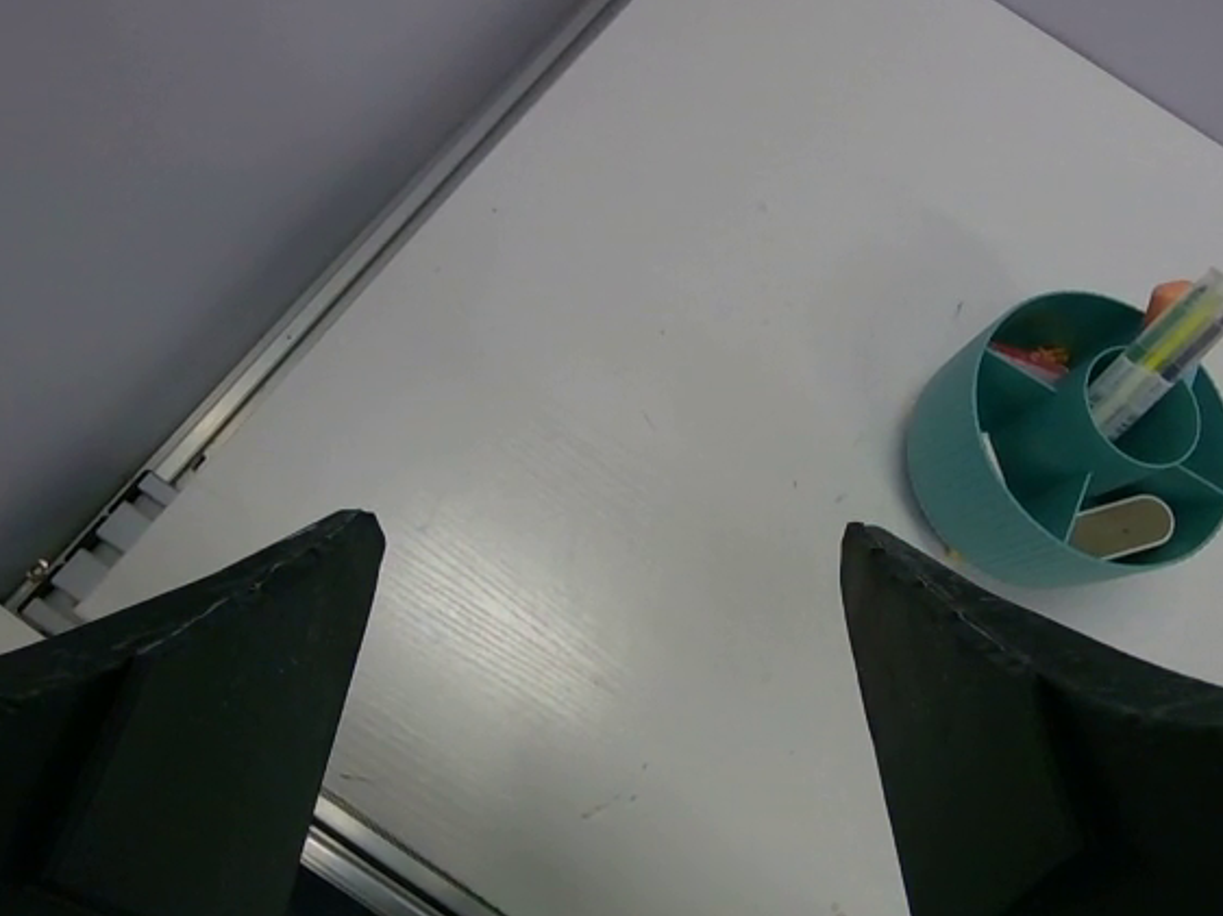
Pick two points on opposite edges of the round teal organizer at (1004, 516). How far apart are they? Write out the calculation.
True size: about 15.1 cm
Edges: (965, 348), (1177, 560)
Size in the image = sqrt((1177 - 965)^2 + (560 - 348)^2) = 300 px
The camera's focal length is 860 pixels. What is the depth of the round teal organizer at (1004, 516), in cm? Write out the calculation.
Depth = focal length * true size / size in the image = 860 * 15.1 / 300 = 43.3 cm
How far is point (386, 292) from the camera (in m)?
0.480
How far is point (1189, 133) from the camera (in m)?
0.633
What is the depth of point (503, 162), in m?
0.521
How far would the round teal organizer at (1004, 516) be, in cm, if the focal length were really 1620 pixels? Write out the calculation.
Depth = focal length * true size / size in the image = 1620 * 15.1 / 300 = 81.5 cm
